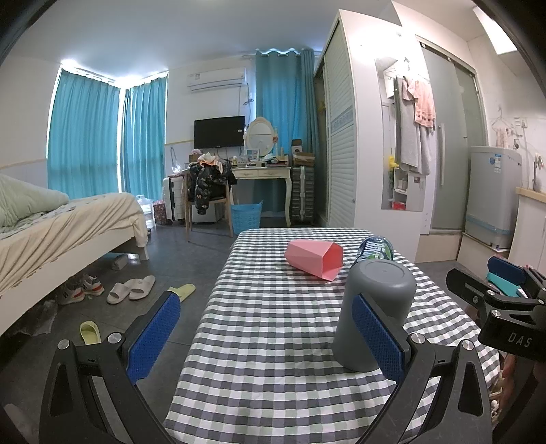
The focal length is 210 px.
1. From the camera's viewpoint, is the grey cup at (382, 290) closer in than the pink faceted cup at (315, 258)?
yep
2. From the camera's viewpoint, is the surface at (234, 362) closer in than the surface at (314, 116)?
yep
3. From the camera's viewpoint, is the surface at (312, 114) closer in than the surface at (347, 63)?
nope
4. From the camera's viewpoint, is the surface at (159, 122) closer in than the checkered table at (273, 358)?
nope
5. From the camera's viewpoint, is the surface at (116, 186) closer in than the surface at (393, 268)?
nope
